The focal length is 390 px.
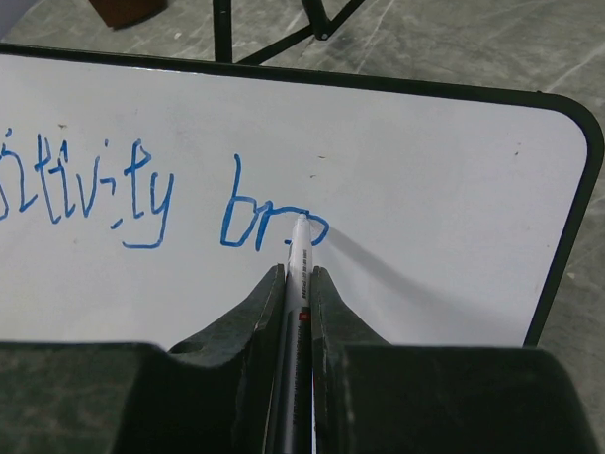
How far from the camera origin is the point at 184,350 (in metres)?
0.075

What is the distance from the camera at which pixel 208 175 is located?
20.4 cm

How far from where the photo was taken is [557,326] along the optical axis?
272mm

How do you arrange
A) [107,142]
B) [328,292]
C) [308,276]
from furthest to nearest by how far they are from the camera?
1. [107,142]
2. [308,276]
3. [328,292]

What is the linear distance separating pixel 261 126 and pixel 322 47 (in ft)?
0.916

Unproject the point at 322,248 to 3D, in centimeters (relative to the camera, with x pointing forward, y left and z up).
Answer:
(19.8, -1.0, -1.1)

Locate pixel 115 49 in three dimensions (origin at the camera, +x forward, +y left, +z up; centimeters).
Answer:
(53.9, 25.7, 24.3)

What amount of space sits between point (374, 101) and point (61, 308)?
243 mm

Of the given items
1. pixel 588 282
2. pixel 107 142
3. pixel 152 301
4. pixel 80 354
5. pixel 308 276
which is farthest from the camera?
pixel 588 282

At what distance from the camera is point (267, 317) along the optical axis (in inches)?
3.87

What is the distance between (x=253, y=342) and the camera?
3.22 inches

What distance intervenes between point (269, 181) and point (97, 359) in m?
0.164

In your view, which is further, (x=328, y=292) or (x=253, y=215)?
(x=253, y=215)

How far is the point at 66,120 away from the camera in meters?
0.220

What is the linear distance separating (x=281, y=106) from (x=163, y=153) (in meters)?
0.071

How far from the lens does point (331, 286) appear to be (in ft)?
0.416

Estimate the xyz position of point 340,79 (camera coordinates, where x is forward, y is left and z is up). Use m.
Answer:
(0.171, -0.017, 0.065)

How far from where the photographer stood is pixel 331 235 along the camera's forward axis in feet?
0.636

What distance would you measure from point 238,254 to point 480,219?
123 millimetres

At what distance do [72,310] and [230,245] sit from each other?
134 millimetres

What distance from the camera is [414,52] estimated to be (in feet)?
1.255

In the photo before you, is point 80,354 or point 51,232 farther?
point 51,232

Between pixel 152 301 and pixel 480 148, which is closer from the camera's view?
pixel 480 148
